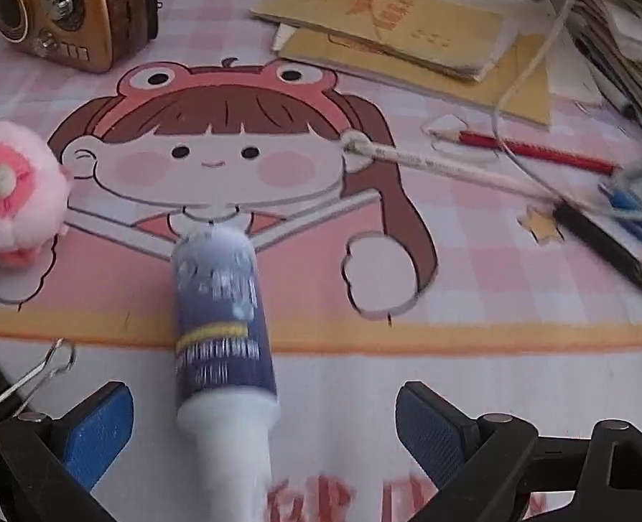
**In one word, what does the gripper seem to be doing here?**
Grasping

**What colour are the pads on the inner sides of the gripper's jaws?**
Blue

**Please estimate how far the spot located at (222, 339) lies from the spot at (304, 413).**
About 44 mm

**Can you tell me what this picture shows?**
A gripper with two open jaws is over a desk mat with a cartoon girl on it, with a dark blue and white tube in front and pencils, papers, a pink fluffy object and a retro radio around it.

